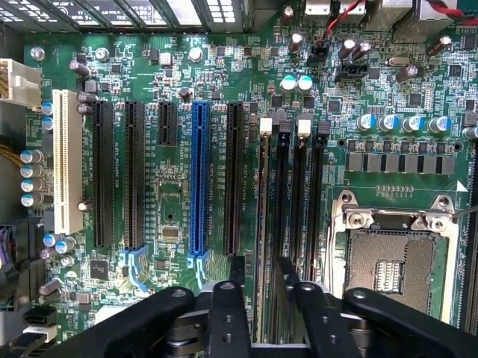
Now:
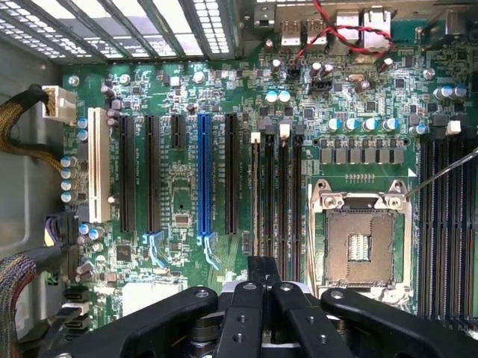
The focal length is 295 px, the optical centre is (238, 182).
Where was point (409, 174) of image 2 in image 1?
[458, 189]
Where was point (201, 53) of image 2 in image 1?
[199, 22]
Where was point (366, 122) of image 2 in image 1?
[408, 120]
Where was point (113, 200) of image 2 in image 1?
[84, 207]
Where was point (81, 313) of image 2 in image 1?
[47, 340]
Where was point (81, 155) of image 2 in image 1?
[45, 149]
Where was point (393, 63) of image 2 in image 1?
[450, 44]
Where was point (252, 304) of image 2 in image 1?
on the gripper
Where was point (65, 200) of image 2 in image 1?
[26, 204]
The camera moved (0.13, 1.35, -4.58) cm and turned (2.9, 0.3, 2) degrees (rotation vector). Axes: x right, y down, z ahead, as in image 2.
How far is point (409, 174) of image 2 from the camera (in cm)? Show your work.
Match in image 1: (458, 189)
Lens distortion: small
Corrected for the turn = (458, 189) rotated by (-2.9, -0.3, -2) degrees = (456, 196)
Parallax in x = 456 − 409 = 47 px
Pixels from centre = 456 − 238 = 218 px
Depth = (focal length × move right − pixels from centre × move ahead) ÷ parallax = (295 × 0.13 − 218 × (-4.58)) ÷ 47 = (38.35 − (-998.44)) ÷ 47 = 1036.79 ÷ 47 = 22.1 cm
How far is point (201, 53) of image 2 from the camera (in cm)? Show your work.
Match in image 1: (199, 22)
Lens distortion: small
Corrected for the turn = (199, 22) rotated by (-2.9, -0.3, -2) degrees = (193, 42)
Parallax in y = 42 − 53 = -11 px
Pixels from centre = 42 − 182 = -140 px
Depth = (focal length × move down − pixels from centre × move ahead) ÷ parallax = (295 × 1.35 − (-140) × (-4.58)) ÷ (-11) = (398.25 − 641.2) ÷ (-11) = -242.95 ÷ (-11) = 22.1 cm
